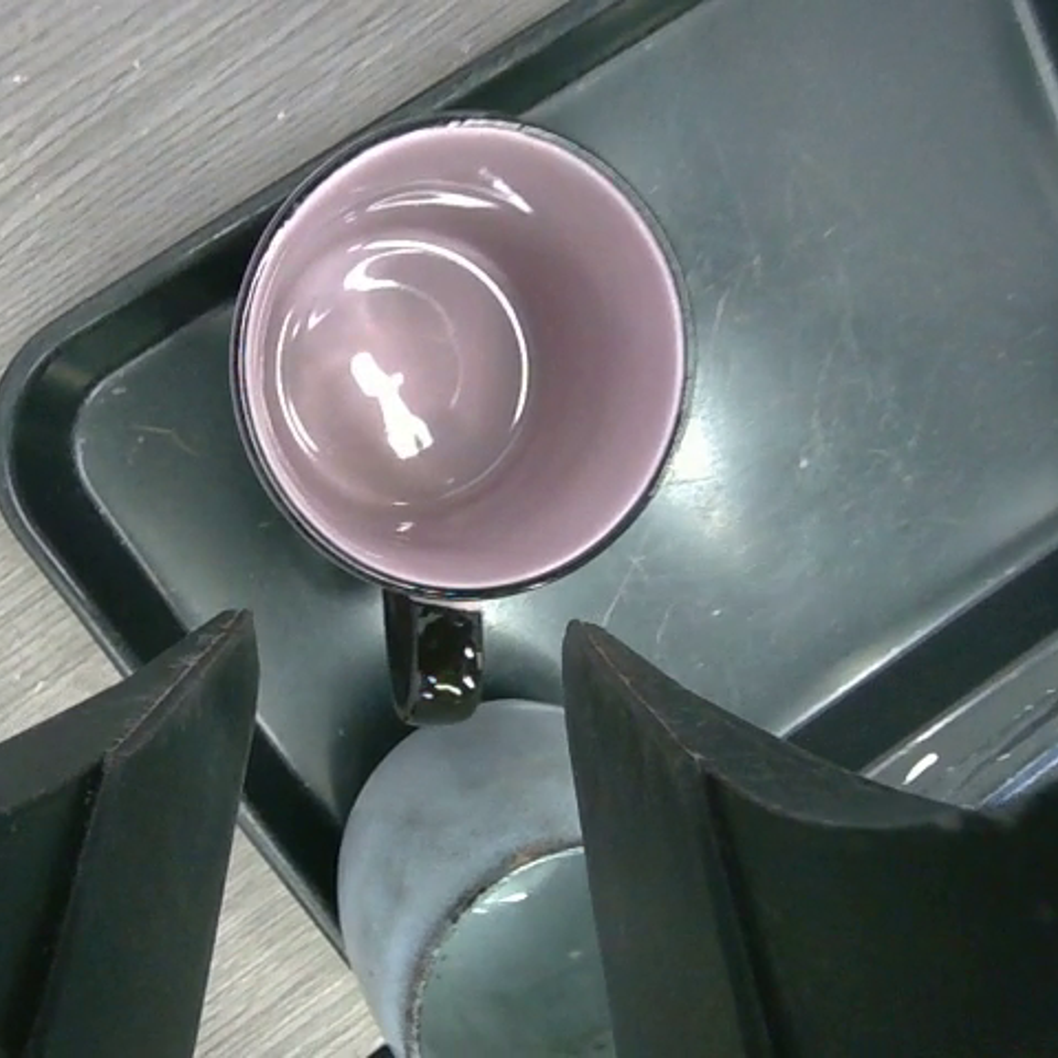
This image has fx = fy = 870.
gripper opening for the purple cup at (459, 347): 87mm
